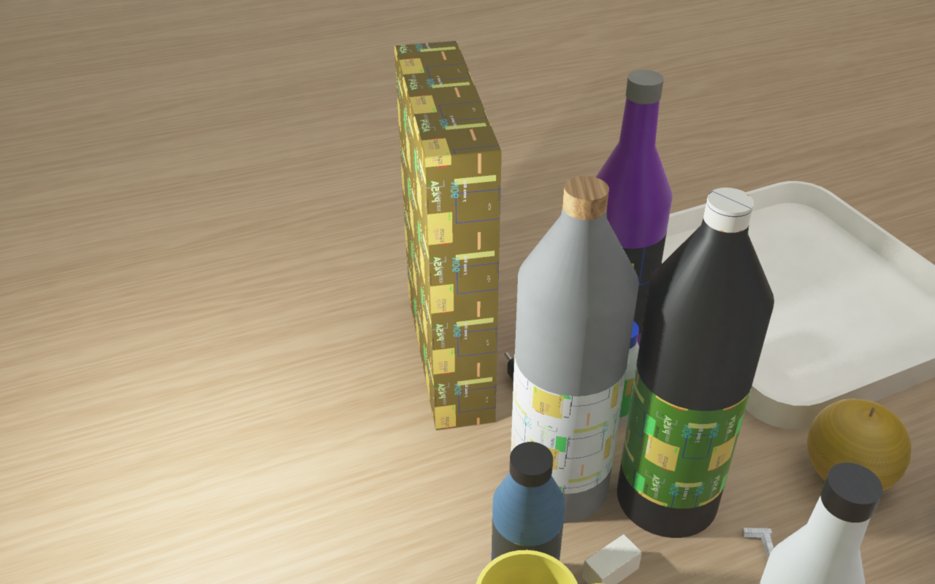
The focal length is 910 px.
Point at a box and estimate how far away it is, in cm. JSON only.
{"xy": [451, 229], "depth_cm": 71.4}
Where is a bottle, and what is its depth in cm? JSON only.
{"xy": [528, 504], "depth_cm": 63.0}
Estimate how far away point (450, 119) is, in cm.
71.4
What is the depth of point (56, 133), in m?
1.30
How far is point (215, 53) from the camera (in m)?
1.51
